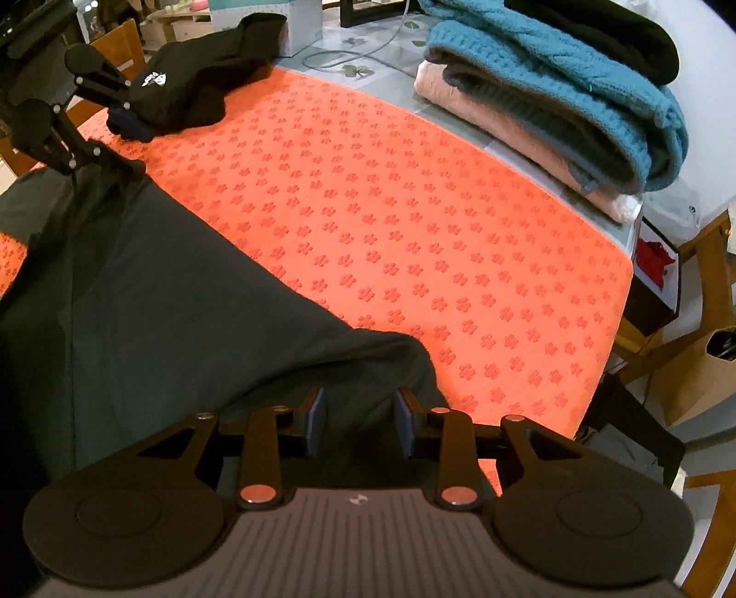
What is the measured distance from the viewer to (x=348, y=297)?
0.251 m

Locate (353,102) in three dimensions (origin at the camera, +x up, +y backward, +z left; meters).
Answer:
(0.263, -0.374, 0.006)

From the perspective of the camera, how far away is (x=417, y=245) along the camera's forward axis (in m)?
0.273

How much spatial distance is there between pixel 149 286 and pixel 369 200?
20.0 cm

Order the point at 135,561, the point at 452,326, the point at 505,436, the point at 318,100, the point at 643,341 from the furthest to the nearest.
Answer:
the point at 643,341
the point at 318,100
the point at 452,326
the point at 505,436
the point at 135,561

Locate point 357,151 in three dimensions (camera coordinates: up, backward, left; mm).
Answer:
(164, -325, 1)

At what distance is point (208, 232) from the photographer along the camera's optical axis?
0.804 feet

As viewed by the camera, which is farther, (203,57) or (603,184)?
(203,57)

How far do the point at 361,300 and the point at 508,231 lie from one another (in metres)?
0.152

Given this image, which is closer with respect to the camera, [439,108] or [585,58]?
[585,58]

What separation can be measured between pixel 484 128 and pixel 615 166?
0.166 metres

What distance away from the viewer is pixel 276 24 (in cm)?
37.3

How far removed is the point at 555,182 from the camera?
0.323 metres

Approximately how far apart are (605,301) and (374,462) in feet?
0.825

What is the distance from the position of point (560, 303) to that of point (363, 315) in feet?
0.546

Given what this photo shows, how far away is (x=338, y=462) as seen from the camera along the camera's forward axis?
0.161 metres

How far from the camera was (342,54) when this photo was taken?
1.499 ft

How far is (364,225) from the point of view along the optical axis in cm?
28.1

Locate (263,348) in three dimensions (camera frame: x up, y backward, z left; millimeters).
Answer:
(-22, -202, 57)

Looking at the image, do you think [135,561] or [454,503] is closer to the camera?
[135,561]

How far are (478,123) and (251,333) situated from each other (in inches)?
13.51

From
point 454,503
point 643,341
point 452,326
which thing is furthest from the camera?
point 643,341

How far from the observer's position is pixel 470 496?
55 mm
